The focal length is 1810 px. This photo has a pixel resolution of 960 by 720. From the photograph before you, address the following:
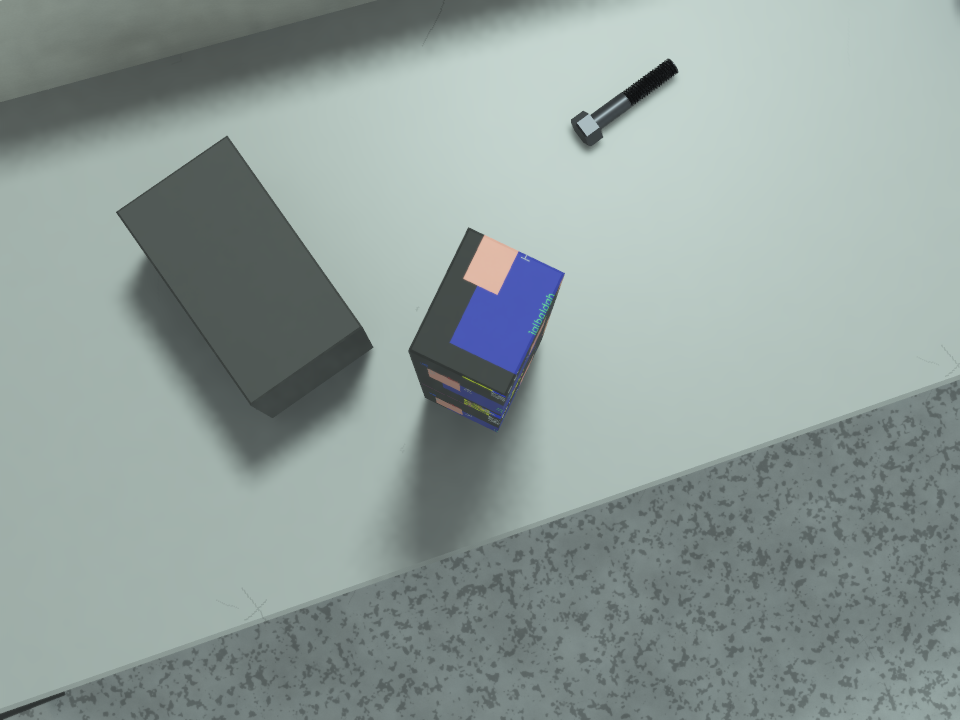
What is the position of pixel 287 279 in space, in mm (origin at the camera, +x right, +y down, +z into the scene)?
(-73, -31, 692)

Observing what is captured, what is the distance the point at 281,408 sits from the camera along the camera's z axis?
75.3cm

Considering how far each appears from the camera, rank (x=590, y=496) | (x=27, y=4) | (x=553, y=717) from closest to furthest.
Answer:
1. (x=27, y=4)
2. (x=590, y=496)
3. (x=553, y=717)

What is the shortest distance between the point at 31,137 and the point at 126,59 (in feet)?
0.176

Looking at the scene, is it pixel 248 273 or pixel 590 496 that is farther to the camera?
pixel 590 496

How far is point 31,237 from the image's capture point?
77.1cm

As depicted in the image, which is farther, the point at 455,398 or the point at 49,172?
the point at 49,172

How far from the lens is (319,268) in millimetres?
693

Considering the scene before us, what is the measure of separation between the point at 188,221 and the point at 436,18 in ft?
0.517

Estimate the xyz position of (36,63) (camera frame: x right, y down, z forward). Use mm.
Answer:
(-181, -121, 739)

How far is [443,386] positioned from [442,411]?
118 mm

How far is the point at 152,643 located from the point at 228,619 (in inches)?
1.30

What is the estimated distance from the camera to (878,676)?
1.614m

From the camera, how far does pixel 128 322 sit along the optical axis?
2.518ft

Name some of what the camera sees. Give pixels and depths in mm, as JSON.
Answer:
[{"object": "bolt", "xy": [621, 103], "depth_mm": 767}]

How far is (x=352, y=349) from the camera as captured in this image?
2.392 ft

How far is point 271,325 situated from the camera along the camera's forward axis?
69.1 cm

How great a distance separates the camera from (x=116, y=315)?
2.519 ft
